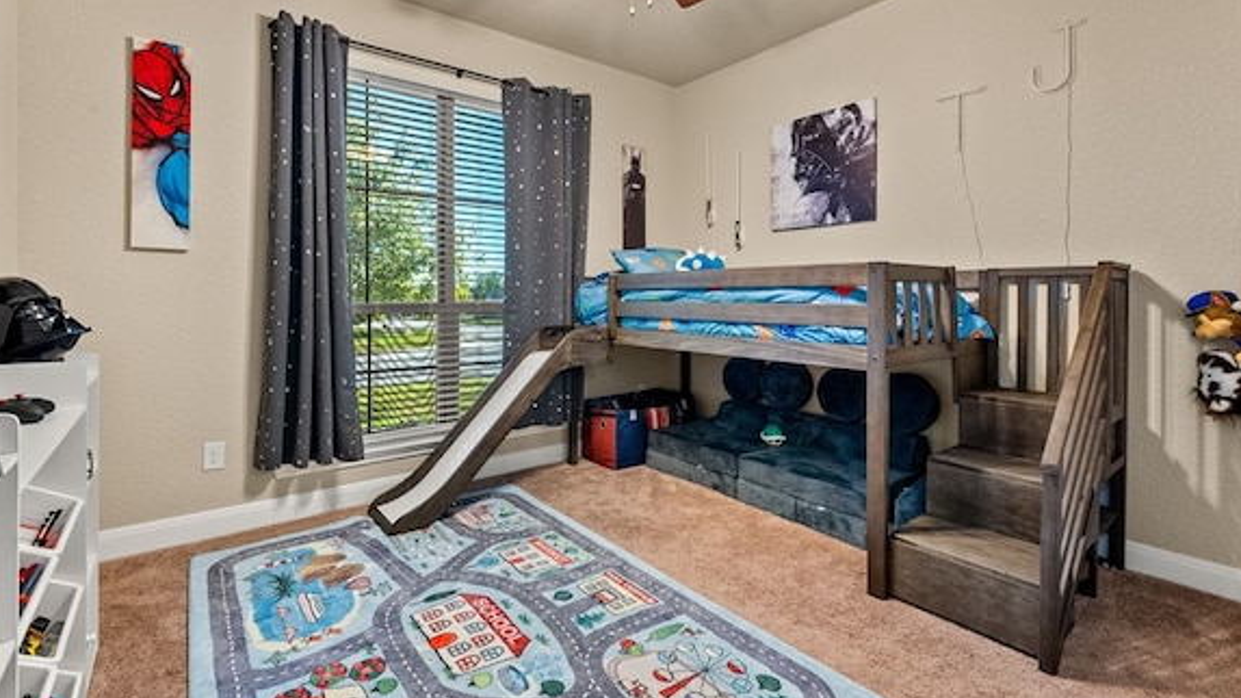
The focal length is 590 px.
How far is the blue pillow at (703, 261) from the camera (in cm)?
320.1
